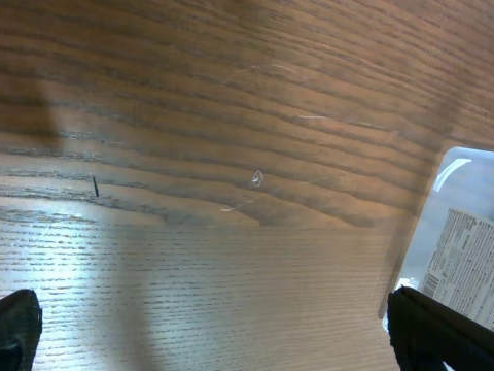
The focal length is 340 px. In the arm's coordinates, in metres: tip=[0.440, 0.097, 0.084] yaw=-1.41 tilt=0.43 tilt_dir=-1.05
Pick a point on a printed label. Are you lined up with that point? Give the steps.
Printed label: pixel (486, 261)
Spot straight below the gripper: (156, 199)
Error right in the picture ≈ 0.192 m
Error up in the picture ≈ -0.045 m
Picture right, in the arm's axes = (cos(yaw), sin(yaw)) = (cos(-1.41), sin(-1.41)) = (0.160, -0.987)
Picture up, in the arm's axes = (-sin(yaw), cos(yaw)) = (0.987, 0.160)
Move = error right * picture right + error up * picture up = 0.192 * (0.160, -0.987) + (-0.045) * (0.987, 0.160) = (-0.014, -0.197) m
New position = tip + move = (0.440, 0.097) + (-0.014, -0.197) = (0.426, -0.100) m
Length of the move = sqrt((-0.014)^2 + (-0.197)^2) = 0.197 m
Lined up (within 0.02 m)? 0.197 >= 0.02, so no
